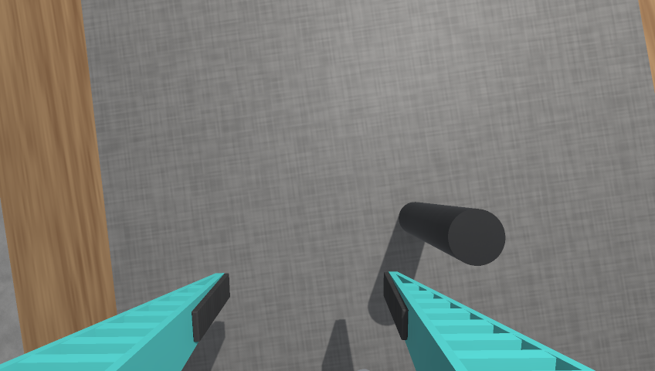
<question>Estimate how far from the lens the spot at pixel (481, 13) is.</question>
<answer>Approx. 0.203 metres</answer>
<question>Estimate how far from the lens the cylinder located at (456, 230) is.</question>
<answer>Approx. 0.114 metres</answer>
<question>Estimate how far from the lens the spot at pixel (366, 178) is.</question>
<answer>Approx. 0.201 metres</answer>
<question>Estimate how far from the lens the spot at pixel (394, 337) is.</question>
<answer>Approx. 0.198 metres</answer>
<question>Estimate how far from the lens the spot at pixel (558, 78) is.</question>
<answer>Approx. 0.201 metres</answer>
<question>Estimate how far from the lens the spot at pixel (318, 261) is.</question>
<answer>Approx. 0.200 metres</answer>
